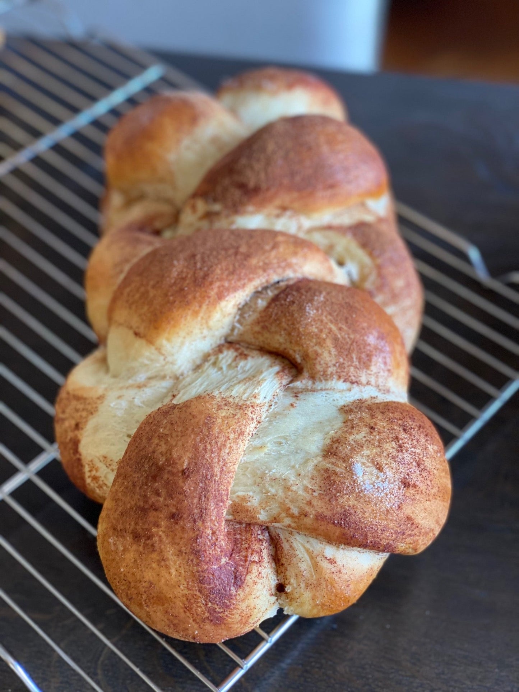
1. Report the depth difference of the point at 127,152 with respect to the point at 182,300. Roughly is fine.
117 mm.
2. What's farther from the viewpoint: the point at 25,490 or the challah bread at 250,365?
The point at 25,490.
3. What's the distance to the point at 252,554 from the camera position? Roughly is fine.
443 mm.
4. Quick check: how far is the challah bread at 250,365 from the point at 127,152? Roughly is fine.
176 mm.
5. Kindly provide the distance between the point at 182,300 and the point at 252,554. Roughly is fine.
108 mm.
